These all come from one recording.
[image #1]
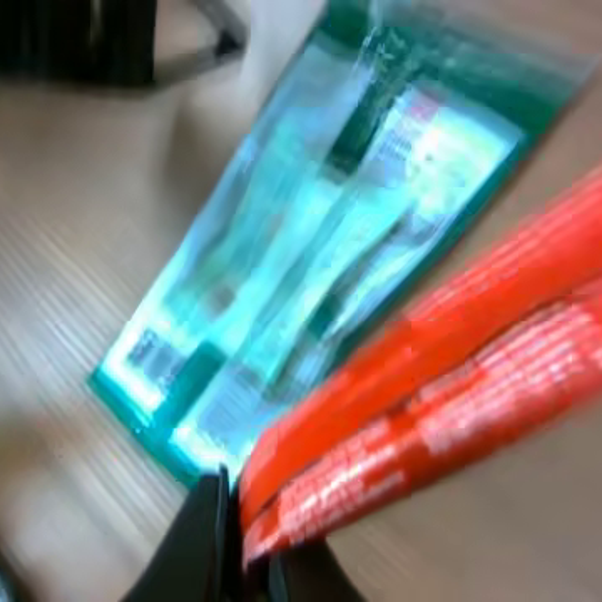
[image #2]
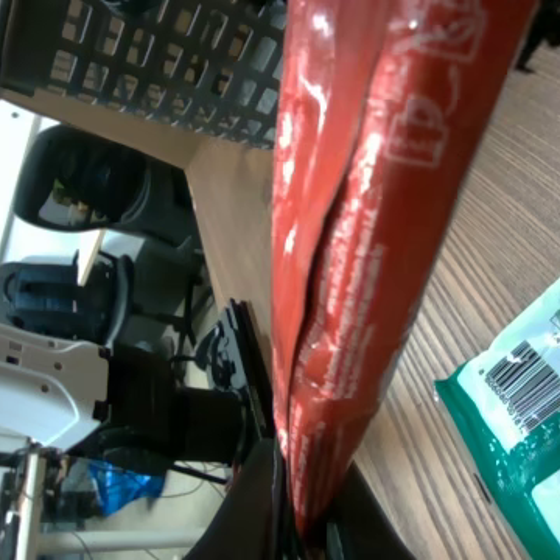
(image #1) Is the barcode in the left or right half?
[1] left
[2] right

1

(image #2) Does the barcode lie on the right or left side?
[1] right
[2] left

1

